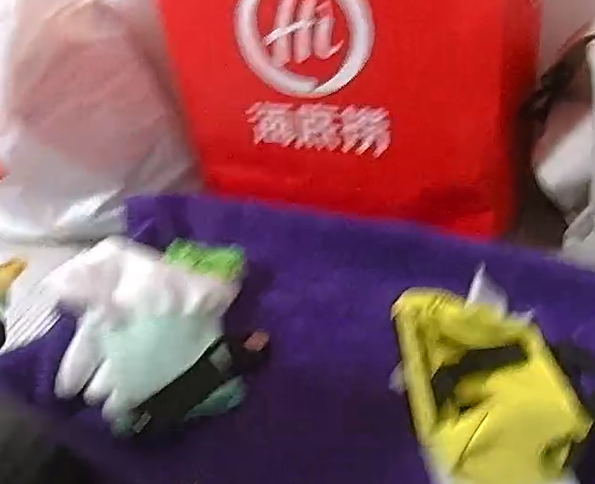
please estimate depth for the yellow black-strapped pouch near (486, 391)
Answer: 20 cm
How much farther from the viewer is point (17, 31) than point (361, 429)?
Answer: 6 cm
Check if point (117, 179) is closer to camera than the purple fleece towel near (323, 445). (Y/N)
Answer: N
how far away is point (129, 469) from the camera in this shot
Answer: 23 cm
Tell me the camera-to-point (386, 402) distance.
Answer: 27 cm
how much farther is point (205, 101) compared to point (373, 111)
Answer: 6 cm
